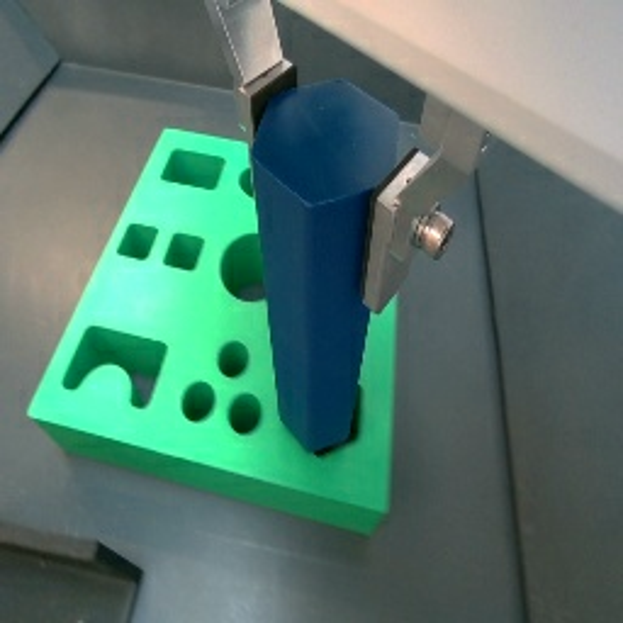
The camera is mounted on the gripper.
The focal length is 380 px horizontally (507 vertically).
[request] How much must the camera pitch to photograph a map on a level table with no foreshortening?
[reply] 35°
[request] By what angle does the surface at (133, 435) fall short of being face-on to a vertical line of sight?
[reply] 2°
